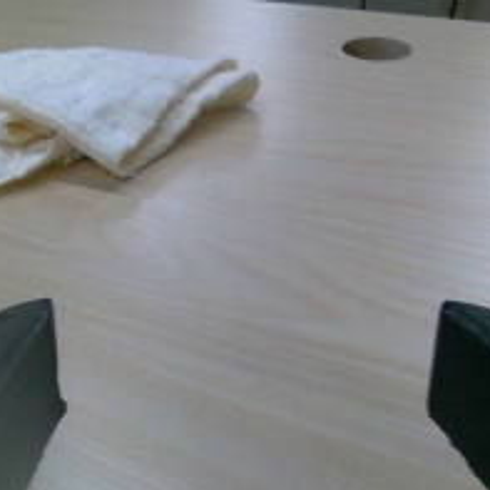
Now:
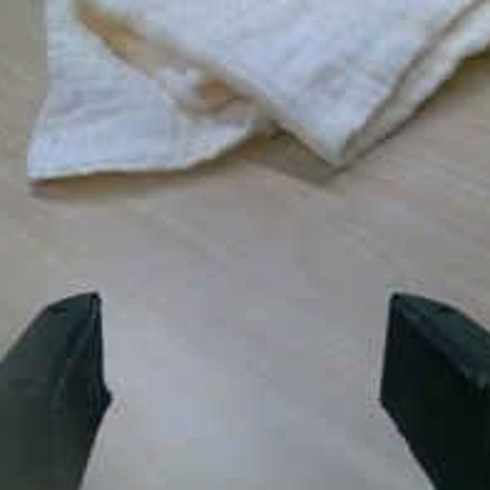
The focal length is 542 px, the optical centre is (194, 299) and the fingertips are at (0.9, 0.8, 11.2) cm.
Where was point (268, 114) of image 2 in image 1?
[64, 140]
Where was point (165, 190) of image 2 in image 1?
out of view
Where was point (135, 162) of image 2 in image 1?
out of view
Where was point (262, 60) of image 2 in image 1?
[56, 102]
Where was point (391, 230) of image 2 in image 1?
[171, 215]
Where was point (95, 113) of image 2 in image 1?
out of view
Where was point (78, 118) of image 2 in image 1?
out of view
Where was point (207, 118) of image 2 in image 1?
[17, 150]
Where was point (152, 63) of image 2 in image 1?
out of view
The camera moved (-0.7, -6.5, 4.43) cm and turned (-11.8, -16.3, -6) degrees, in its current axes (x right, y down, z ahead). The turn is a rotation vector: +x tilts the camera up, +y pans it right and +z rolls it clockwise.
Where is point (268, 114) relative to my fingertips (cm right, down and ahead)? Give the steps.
Match in image 1: (64, 140)
Lens distortion: small
Corrected for the turn = (64, 140) rotated by (11.8, 16.3, 6) degrees = (241, 8)
Parallax in y = 8 - 114 = -106 px
Pixels from centre = 8 - 299 = -291 px
Depth = (focal length · move down - pixels from centre · move ahead) / parallax = (542 · (-6.5) - (-291) · 4.43) / (-106) = (-3523 - (-1289.13)) / (-106) = -2233.87 / (-106) = 21.1 cm
Right of the camera = (x - centre x) · depth / focal length = (268 - 194) · 21.1 / 542 = 2.9 cm
Down from the camera = (y - centre y) · depth / focal length = (114 - 299) · 21.1 / 542 = -7.2 cm
From the fingertips = (right, down, depth) - fingertips = (2.9, -7.2, 21.1) - (0.9, 0.8, 11.2) = (2.0, -8.0, 9.9) cm
Would closing now pinch that exact spot? no
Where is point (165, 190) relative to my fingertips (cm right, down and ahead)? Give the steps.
Match in image 1: out of view, so can't triangulate
Estimated depth ≈ 22.6 cm
Right of the camera = (x - centre x) · depth / focal length = (165 - 194) · 22.6 / 542 = -1.2 cm
Down from the camera = (y - centre y) · depth / focal length = (190 - 299) · 22.6 / 542 = -4.5 cm
From the fingertips = (right, down, depth) - fingertips = (-1.2, -4.5, 22.6) - (0.9, 0.8, 11.2) = (-2.1, -5.3, 11.4) cm
Would closing now pinch that exact spot? no
